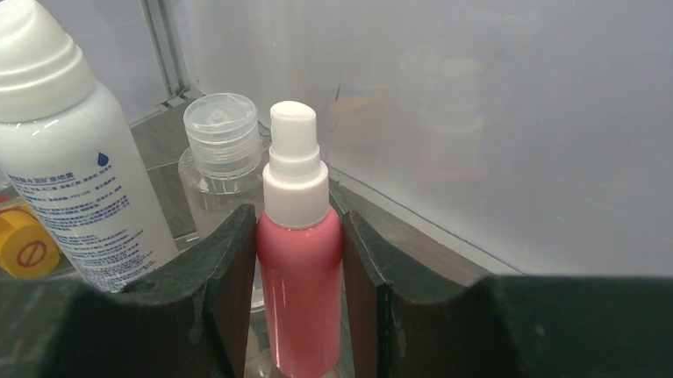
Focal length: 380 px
[request] To drag a cursor across this photo from the lid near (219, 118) to the white bottle near (56, 137), which way would you move the mouse, left or right?
[reply] Left
[request] If the lid swapped spots with whatever lies at the centre of the frame, would the centre item head left or right?
[reply] Left
